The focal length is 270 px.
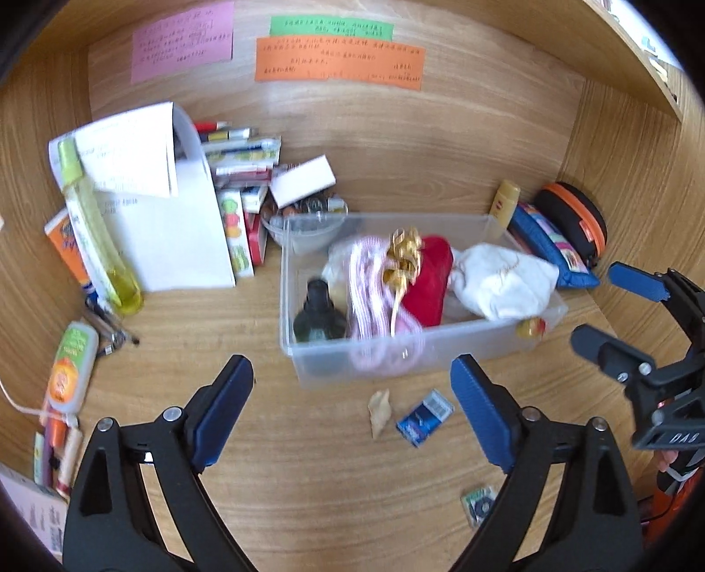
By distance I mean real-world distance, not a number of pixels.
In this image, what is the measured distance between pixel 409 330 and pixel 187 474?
177 mm

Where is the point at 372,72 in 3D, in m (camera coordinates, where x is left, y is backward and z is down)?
(-0.025, -0.259, -0.262)

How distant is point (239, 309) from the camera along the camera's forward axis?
273 mm

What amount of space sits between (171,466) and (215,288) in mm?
275

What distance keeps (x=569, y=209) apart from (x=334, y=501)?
477 millimetres

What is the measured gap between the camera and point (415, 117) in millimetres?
308

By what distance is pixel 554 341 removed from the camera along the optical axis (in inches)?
10.51

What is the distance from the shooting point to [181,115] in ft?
0.443

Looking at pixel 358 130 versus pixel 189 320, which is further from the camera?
pixel 358 130

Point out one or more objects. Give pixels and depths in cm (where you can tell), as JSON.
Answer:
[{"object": "paper scrap", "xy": [380, 411], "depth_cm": 19.6}, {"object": "black-orange case", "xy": [573, 219], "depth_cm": 30.7}, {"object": "yellow spray bottle", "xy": [97, 237]}, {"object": "white pouch", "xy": [502, 281], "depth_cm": 19.8}, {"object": "blue pencil case", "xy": [550, 246], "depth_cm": 31.5}, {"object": "clear plastic bin", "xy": [440, 347]}]

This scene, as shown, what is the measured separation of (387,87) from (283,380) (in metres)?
0.355

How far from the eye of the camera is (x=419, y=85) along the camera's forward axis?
0.275m

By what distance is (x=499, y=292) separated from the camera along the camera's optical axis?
0.651 ft

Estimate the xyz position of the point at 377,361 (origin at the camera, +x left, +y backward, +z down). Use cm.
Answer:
(-1.8, -19.5, 5.7)

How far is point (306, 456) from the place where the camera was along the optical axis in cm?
17.5

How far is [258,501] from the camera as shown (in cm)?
14.2

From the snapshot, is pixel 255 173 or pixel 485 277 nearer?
pixel 485 277

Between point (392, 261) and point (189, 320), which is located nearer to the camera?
point (392, 261)
